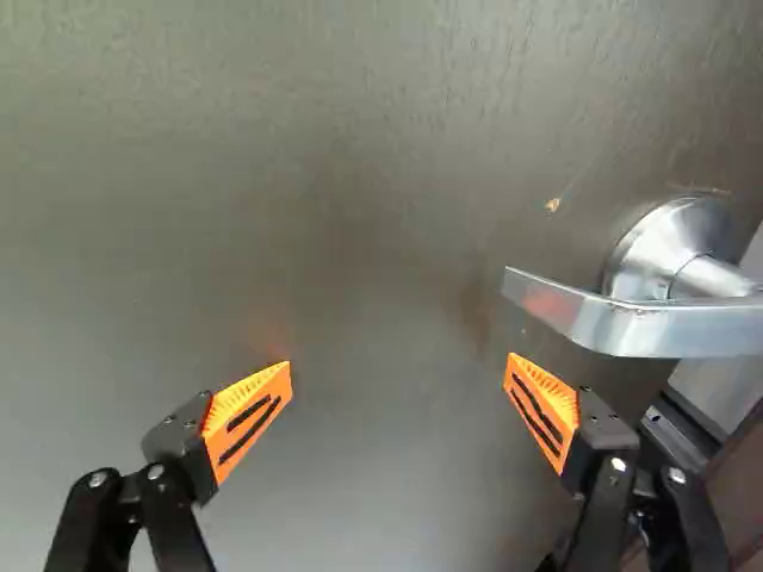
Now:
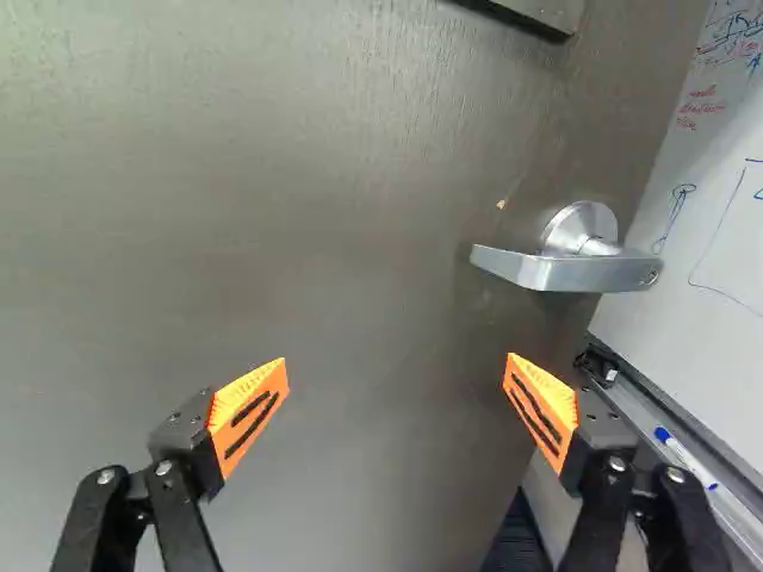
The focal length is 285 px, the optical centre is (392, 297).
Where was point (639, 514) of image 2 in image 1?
on the gripper
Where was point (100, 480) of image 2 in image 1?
on the gripper
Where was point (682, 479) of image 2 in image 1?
on the gripper
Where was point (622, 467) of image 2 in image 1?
on the gripper
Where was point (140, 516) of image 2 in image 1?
on the gripper
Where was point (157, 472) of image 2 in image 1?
on the gripper
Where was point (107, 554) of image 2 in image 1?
on the gripper
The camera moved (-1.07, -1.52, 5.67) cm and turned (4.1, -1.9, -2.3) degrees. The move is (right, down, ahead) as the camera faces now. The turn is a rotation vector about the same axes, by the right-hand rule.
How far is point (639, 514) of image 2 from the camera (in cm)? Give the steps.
Same point in image 1: it moves with the camera, so can't triangulate
Estimated depth ≈ 10.3 cm
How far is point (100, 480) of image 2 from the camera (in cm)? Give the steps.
Same point in image 1: it moves with the camera, so can't triangulate
Estimated depth ≈ 9.6 cm
